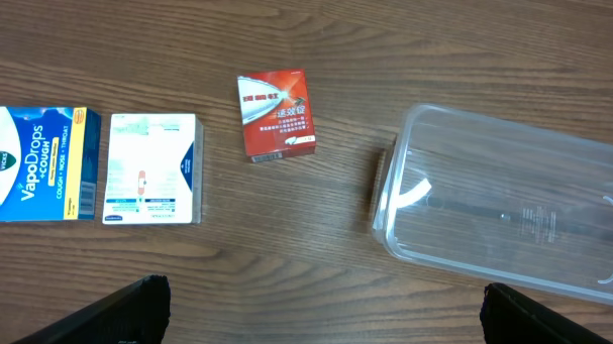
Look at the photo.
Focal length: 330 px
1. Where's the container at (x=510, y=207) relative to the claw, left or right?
right
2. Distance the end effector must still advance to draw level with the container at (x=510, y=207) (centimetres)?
25.0 centimetres
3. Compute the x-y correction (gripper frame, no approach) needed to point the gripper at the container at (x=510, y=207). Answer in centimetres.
right 21.2 centimetres, down 12.1 centimetres
